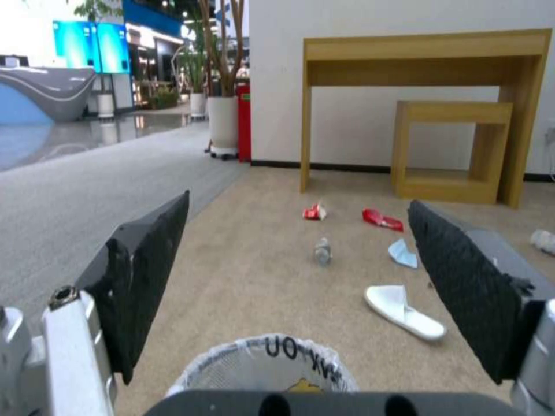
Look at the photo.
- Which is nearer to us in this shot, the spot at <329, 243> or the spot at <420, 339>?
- The spot at <420, 339>.
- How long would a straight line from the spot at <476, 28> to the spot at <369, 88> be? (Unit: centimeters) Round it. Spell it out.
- Seventy-eight centimetres.
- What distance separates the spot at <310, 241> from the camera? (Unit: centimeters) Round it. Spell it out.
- One hundred thirty centimetres.
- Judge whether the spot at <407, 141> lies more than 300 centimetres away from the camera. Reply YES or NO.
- NO.
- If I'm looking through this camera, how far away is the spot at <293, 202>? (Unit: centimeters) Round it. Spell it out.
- One hundred seventy-four centimetres.
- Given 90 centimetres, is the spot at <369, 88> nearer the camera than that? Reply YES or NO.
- NO.
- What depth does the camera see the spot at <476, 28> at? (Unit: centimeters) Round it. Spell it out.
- Two hundred two centimetres.
